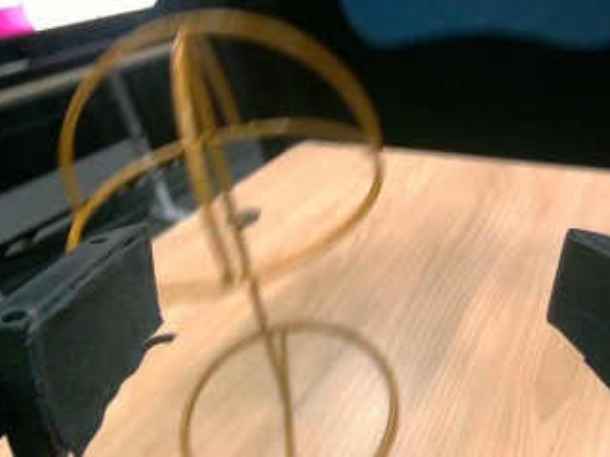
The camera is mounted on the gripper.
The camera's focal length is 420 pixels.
Point (273, 117) — depth? Roughly is fine. Roughly 169 centimetres from the viewpoint.
what is distance of point (2, 37) to the camera
Roughly is fine. That's 138 centimetres.
From the camera's point of view, which is nearer: point (567, 265) or point (330, 223)? Should be point (567, 265).
Compute the norm of the vector from point (567, 265) to point (485, 397). Roughly is fine. 24 centimetres or so.
So how far away from us is point (485, 397) in this picture? Roughly is fine. About 28 centimetres from the camera.
